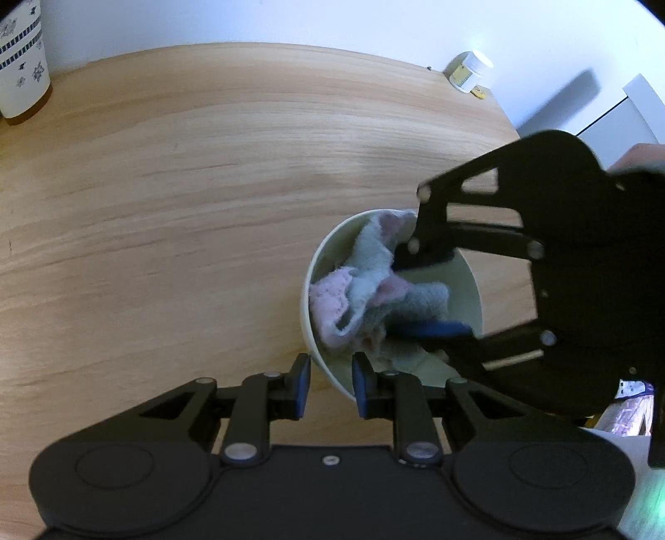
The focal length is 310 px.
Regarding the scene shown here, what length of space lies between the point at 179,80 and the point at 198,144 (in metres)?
0.09

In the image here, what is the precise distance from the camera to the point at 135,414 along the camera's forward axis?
6.3 centimetres

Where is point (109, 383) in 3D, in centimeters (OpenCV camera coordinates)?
(-16.7, 8.2, 17.3)

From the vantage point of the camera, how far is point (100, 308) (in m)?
0.18

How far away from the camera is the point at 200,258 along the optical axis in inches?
8.81

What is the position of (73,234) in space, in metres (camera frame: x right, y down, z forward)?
(-0.213, -0.029, 0.184)

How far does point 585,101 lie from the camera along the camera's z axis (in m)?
0.47

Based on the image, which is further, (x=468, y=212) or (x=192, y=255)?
(x=468, y=212)

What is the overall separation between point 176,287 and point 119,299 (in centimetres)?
4.8

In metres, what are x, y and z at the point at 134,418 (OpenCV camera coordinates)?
(-0.051, 0.037, 0.060)

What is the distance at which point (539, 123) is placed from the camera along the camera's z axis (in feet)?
1.89

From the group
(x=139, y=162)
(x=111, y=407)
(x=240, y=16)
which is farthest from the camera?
(x=240, y=16)

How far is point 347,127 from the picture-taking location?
1.014 feet

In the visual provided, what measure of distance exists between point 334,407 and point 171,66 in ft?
1.22

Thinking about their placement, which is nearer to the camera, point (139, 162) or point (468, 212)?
point (139, 162)

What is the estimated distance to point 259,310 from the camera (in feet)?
0.76

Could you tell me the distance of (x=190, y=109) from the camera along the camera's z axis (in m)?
0.25

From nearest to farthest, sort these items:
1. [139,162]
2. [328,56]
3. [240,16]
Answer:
[139,162] < [240,16] < [328,56]

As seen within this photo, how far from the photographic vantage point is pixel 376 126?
32.6cm

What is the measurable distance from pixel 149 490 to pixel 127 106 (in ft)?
1.05

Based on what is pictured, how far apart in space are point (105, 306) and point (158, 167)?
0.403ft

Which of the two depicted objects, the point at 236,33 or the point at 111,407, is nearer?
the point at 111,407

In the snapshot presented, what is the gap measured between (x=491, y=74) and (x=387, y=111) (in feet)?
0.96
